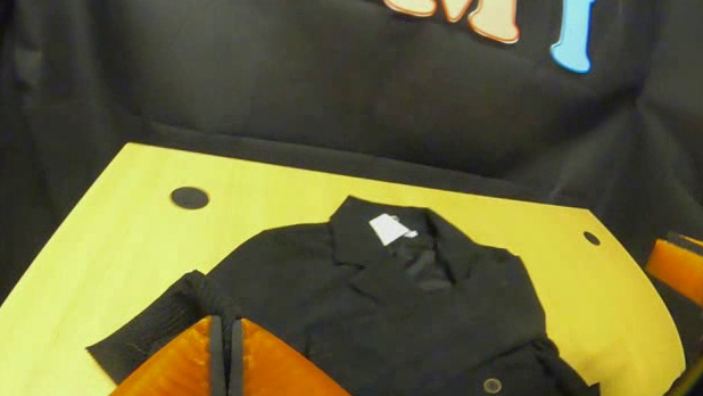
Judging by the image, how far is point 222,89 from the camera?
0.64 meters

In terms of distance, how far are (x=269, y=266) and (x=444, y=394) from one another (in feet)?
0.75

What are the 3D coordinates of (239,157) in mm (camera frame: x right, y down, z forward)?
(-235, -97, 731)

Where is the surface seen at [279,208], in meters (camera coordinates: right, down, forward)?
(-0.094, 0.017, 0.467)

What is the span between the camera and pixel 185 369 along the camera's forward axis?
3.64 inches

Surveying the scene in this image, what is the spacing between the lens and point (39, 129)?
1.696 ft

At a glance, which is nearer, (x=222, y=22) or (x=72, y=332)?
(x=72, y=332)

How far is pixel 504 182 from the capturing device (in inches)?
35.20

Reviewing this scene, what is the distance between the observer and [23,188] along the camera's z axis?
514 mm

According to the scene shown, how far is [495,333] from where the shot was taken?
34.7 centimetres

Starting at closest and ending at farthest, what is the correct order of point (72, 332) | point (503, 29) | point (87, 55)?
point (72, 332), point (87, 55), point (503, 29)

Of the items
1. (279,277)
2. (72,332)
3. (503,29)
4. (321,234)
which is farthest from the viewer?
(503,29)

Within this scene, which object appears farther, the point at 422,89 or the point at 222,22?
the point at 422,89

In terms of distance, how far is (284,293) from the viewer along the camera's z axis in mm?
337

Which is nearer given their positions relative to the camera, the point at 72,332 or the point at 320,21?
the point at 72,332

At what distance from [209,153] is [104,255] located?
46.4 cm

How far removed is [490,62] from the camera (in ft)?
2.29

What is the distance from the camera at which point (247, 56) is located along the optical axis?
610mm

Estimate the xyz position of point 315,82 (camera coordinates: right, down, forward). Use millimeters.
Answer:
(-61, -253, 668)

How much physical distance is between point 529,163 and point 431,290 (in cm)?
64.7

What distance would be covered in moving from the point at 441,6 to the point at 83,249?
0.75 metres

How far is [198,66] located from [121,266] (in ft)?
1.62

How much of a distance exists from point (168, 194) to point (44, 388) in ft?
1.04
